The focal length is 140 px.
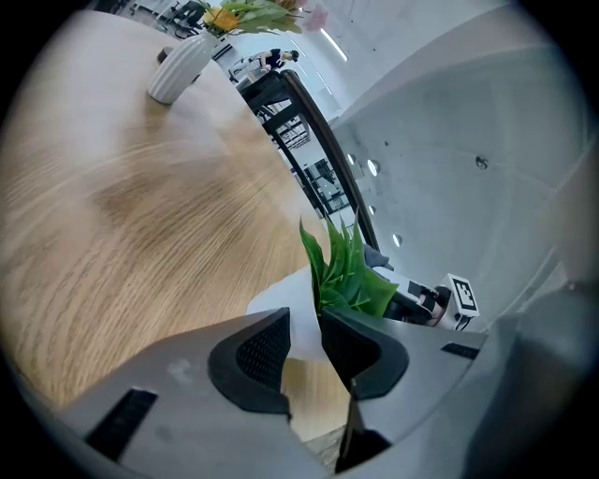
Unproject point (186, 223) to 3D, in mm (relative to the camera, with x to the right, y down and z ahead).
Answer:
(-124, -17, 127)

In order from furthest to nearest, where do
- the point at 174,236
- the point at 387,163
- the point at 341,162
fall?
the point at 387,163 > the point at 341,162 > the point at 174,236

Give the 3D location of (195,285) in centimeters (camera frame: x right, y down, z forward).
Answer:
(-10.2, 4.6, 11.4)

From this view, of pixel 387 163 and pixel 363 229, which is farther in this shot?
pixel 387 163

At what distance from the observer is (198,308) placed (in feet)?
0.352

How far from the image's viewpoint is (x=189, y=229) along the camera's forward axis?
0.129m

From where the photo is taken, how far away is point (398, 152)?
11.212 feet

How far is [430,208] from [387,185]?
2.354m

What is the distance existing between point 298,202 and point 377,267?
1.331 ft

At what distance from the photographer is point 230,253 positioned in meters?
0.170

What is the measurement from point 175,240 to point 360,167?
696.0 cm

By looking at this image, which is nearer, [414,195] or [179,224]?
[179,224]

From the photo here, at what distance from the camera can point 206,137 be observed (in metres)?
0.192

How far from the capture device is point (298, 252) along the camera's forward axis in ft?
1.153

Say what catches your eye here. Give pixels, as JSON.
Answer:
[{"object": "leaves", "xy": [343, 274]}]

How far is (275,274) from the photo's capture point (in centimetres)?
23.6

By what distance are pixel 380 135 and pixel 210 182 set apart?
5563 millimetres

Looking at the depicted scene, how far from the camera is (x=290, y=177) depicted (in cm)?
57.8
